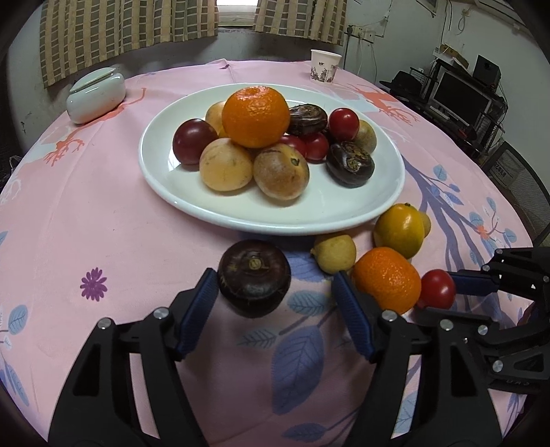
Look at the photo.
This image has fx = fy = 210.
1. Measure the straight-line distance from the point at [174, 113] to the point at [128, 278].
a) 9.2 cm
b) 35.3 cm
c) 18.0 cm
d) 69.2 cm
c
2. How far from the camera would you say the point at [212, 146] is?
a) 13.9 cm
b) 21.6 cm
a
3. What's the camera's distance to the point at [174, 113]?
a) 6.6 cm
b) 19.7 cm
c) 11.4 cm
b
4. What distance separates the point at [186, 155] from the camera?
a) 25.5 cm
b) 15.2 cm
b
